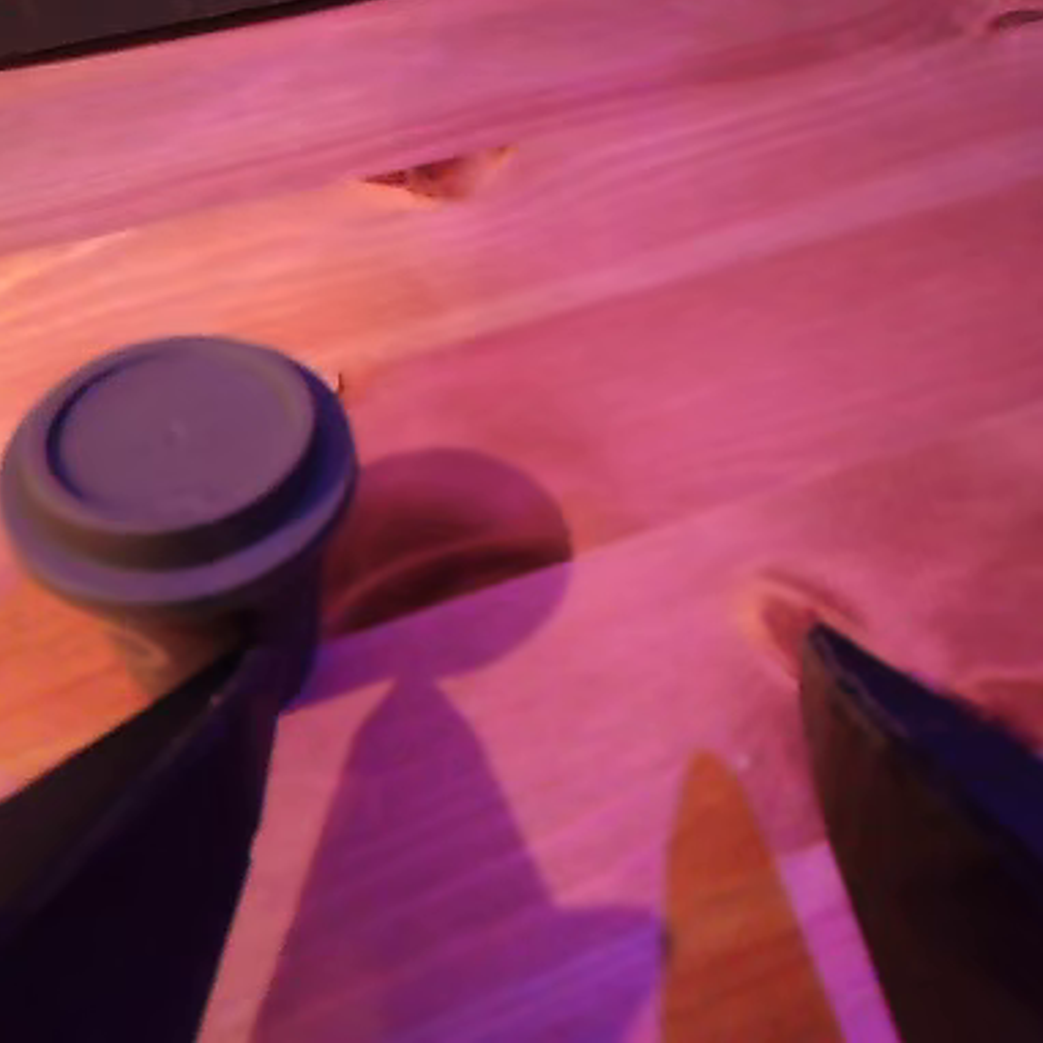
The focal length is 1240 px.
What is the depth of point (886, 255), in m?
0.215
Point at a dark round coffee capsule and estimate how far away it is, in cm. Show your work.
Location: (176, 490)
Edges: (0, 503), (353, 461)
Size in the image = sqrt((353 - 0)^2 + (503 - 461)^2) = 355 px
Physical size: about 3.5 cm
Depth = focal length * physical size / size in the image = 1240 * 3.5 / 355 = 12.2 cm
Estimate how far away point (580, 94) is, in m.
0.249
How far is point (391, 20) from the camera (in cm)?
26.8
